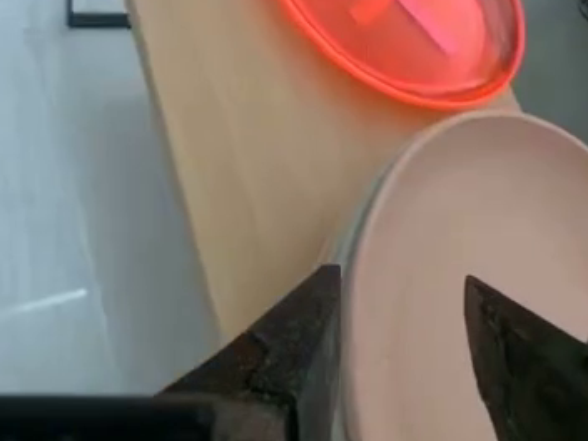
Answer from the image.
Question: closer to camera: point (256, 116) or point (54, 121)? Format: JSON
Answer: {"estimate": "point (256, 116)"}

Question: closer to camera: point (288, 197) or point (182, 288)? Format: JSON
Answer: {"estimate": "point (288, 197)"}

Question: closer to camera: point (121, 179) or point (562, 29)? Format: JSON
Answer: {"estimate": "point (121, 179)"}

